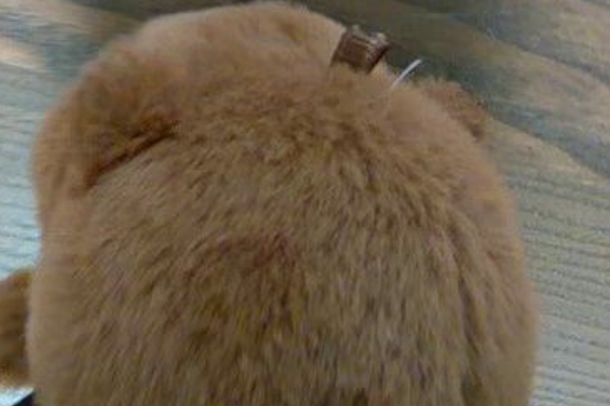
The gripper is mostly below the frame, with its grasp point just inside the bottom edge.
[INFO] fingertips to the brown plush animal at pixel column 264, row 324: 0.038 metres
